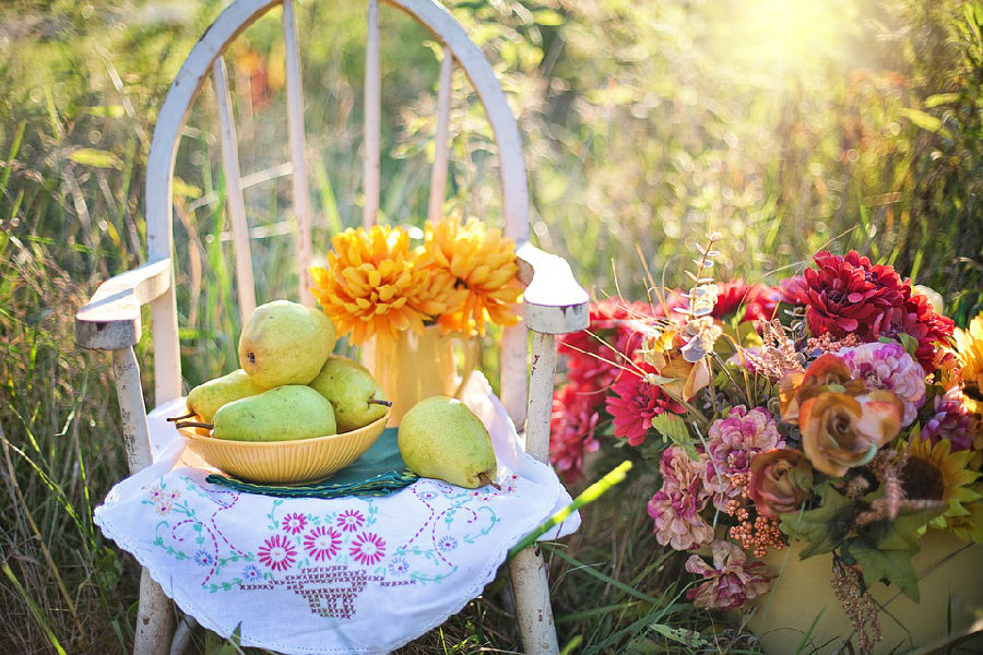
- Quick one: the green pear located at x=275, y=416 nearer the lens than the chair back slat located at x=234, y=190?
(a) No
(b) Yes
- b
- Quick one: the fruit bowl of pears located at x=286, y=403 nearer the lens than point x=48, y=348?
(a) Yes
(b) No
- a
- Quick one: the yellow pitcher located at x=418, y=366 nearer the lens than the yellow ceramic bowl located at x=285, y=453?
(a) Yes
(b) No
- b
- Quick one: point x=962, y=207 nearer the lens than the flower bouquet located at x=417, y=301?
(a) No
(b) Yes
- a
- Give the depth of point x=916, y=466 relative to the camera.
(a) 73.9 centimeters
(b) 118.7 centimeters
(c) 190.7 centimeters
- a
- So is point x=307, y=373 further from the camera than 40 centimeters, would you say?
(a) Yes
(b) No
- a
